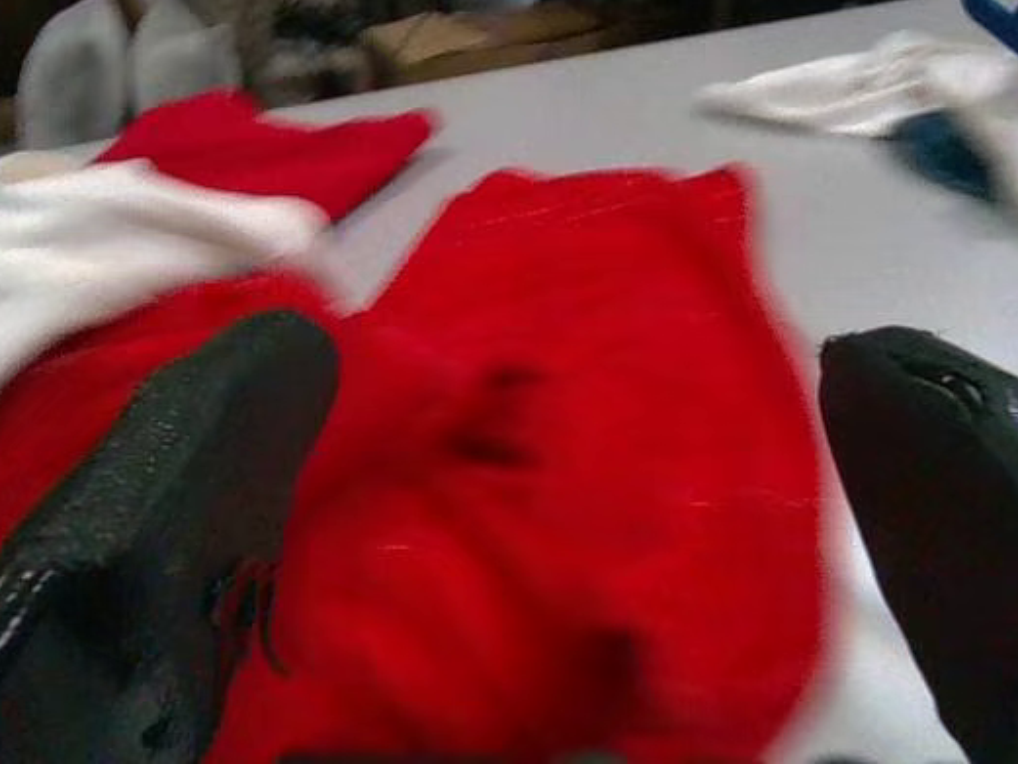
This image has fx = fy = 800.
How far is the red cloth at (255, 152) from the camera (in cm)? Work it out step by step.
True size: about 14.3 cm
Edge pixels: (120, 138), (400, 168)
Size in pixels = sqrt((400 - 120)^2 + (168 - 138)^2) = 282 px
Distance = focal length * true size / size in pixels = 800 * 14.3 / 282 = 40.6 cm
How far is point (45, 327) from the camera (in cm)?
15.2
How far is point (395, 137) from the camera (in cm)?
45.3
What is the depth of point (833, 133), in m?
0.482
